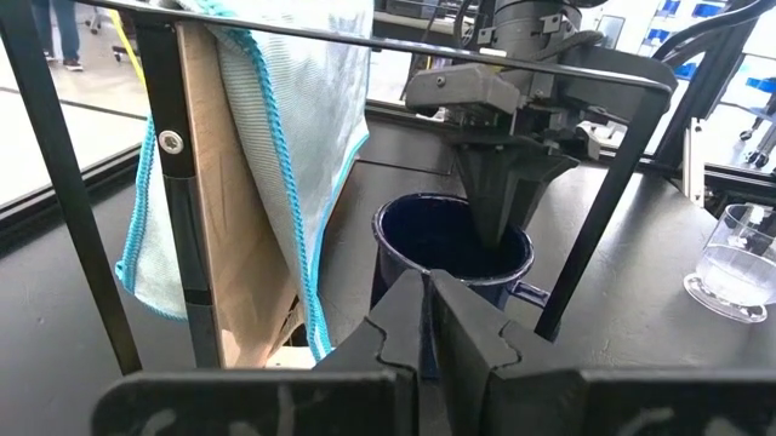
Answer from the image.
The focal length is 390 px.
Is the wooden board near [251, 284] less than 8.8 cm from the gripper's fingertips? No
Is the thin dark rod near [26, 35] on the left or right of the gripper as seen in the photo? Left
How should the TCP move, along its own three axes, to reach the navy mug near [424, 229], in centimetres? 1.5 cm right, 5.0 cm down, 17.8 cm forward
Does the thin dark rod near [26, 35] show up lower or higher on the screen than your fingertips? Higher
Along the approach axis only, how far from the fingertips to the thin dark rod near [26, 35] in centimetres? Approx. 2.3 cm
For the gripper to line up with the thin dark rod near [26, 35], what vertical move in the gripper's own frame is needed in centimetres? 6.7 cm up
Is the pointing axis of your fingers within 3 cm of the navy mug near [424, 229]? No
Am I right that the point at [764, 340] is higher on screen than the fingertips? No
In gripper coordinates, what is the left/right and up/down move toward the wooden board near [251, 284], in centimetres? 7.8 cm left, 3.7 cm down
